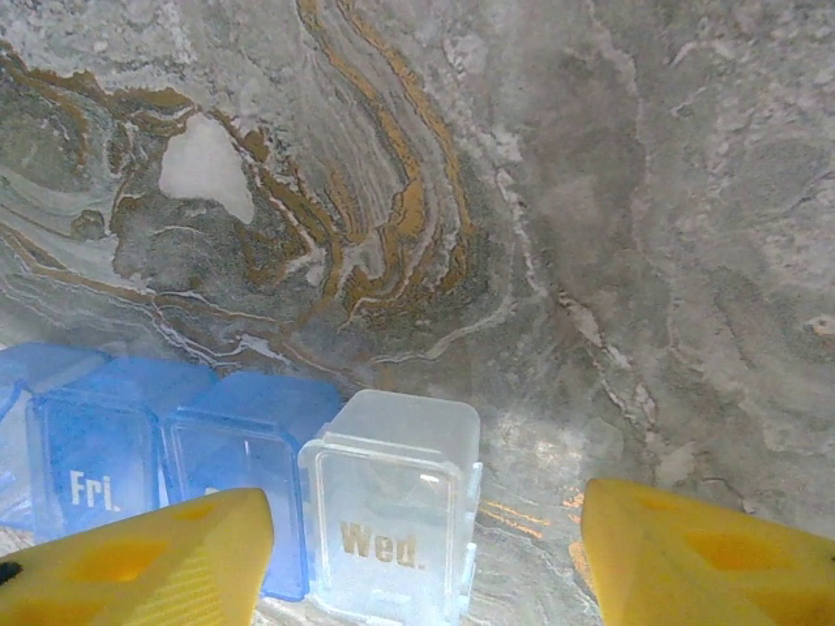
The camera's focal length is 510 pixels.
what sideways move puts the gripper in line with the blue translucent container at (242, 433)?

0.031 meters to the left.

